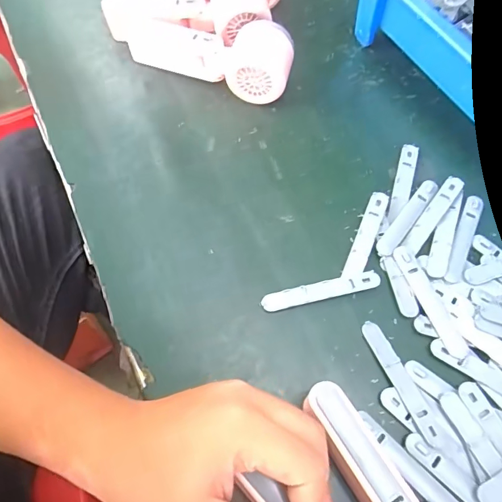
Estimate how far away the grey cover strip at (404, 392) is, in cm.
31.5
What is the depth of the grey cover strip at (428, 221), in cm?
37.4
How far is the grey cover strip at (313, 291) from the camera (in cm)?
34.5
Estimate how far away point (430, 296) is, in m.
0.339
